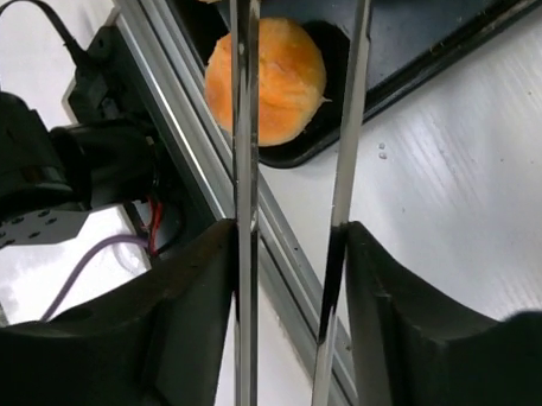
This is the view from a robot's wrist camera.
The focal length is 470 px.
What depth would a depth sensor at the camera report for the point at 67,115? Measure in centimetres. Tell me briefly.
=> It's about 44.1 centimetres away.
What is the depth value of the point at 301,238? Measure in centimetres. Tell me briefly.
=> Roughly 29.1 centimetres from the viewpoint.
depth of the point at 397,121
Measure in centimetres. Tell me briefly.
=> 22.8 centimetres or so.
